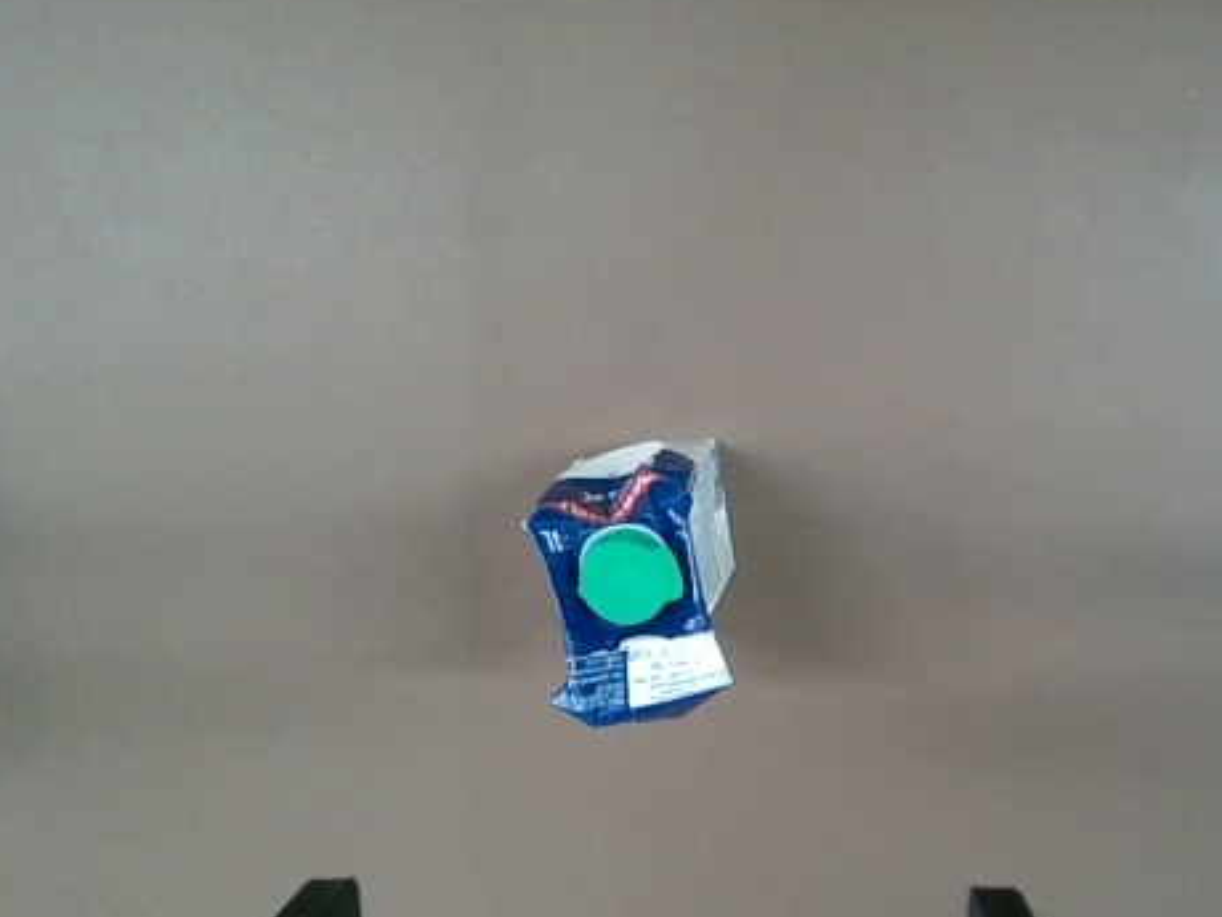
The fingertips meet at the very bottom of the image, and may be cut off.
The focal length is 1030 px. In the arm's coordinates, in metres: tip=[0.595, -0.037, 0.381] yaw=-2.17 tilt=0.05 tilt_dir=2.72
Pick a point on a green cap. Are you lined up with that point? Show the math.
Green cap: at (633, 575)
Going straight down, the gripper lands at: (700, 627)
Offset right in the picture ≈ -0.022 m
Offset up in the picture ≈ 0.018 m
Picture right, in the arm's axes = (cos(yaw), sin(yaw)) = (cos(-2.17), sin(-2.17)) = (-0.564, -0.826)
Picture up, in the arm's axes = (-sin(yaw), cos(yaw)) = (0.826, -0.564)
Move = offset right × picture right + offset up × picture up = -0.022 × (-0.564, -0.826) + 0.018 × (0.826, -0.564) = (0.027, 0.008) m
Goal = tip + move = (0.595, -0.037) + (0.027, 0.008) = (0.622, -0.029) m
Length of the move = √(0.027² + 0.008²) = 0.028 m
Lined up (within 0.02 m)? 0.028 ≥ 0.02, so no
